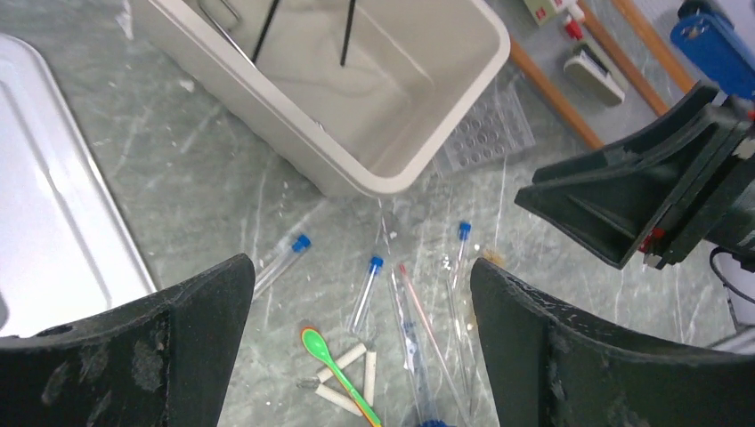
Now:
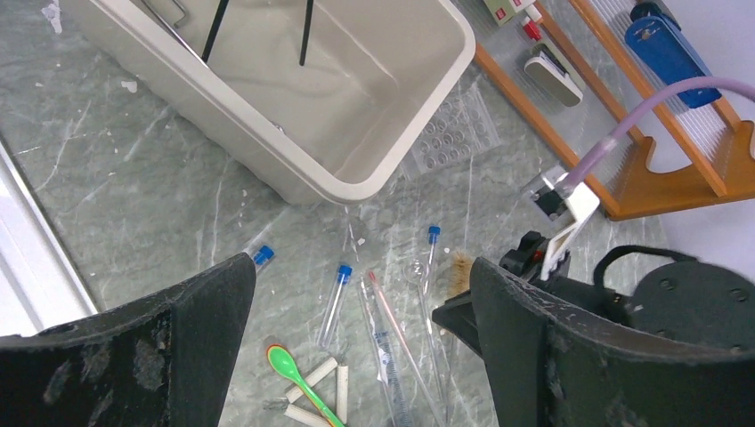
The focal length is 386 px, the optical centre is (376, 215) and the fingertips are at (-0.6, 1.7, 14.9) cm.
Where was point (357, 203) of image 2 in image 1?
[389, 196]
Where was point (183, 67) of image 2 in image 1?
[235, 67]
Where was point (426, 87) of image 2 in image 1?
[461, 87]
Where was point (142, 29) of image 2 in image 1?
[203, 36]
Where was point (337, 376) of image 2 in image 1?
[366, 361]
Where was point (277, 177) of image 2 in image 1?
[315, 170]
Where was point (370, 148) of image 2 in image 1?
[404, 145]
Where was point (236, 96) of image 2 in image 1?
[280, 94]
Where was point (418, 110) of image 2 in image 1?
[451, 108]
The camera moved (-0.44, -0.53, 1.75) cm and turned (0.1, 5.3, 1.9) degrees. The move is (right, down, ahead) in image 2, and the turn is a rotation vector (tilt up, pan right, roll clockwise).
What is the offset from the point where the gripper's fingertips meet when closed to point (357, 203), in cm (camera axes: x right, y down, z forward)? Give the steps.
Same point in image 1: (389, 196)
Lens distortion: small
With the camera's turn undone = (389, 196) rotated by (-0.1, -5.3, -1.9) degrees = (353, 197)
Parallax in y = 197 - 203 = -6 px, too small to triangulate
Depth: about 26.3 cm
Right of the camera = (x - centre x) * depth / focal length = (357 - 376) * 26.3 / 386 = -1.3 cm
Down from the camera = (y - centre y) * depth / focal length = (203 - 215) * 26.3 / 386 = -0.8 cm
From the fingertips = (right, down, depth) - fingertips = (-1.3, -0.8, 26.3) - (-0.6, 1.7, 14.9) = (-0.7, -2.5, 11.4) cm
Between the fingers? no
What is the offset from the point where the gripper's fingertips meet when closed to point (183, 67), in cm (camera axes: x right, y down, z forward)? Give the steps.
Same point in image 1: (235, 67)
Lens distortion: small
With the camera's turn undone = (235, 67) rotated by (-0.1, -5.3, -1.9) degrees = (188, 67)
Parallax in x = 188 - 183 = 5 px, too small to triangulate
Depth: about 22.2 cm
Right of the camera: about -11.2 cm
Down from the camera: about -8.7 cm
From the fingertips = (right, down, depth) - fingertips = (-11.2, -8.7, 22.2) - (-0.6, 1.7, 14.9) = (-10.6, -10.4, 7.3) cm
Between the fingers? no
